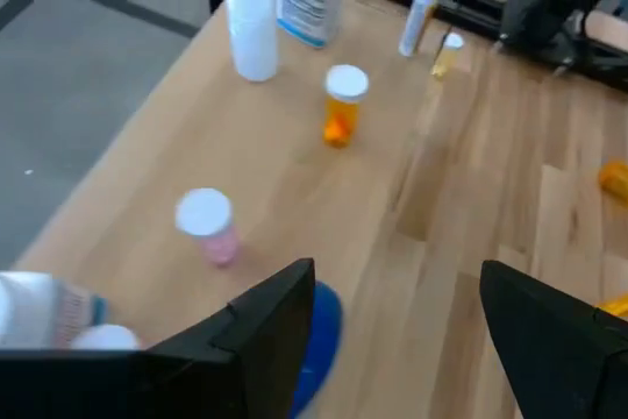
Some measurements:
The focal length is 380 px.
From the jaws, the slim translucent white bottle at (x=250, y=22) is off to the left as seen in the photo.
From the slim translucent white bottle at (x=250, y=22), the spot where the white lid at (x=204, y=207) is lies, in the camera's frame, 1 mm to the left, 130 mm down and 69 mm back.
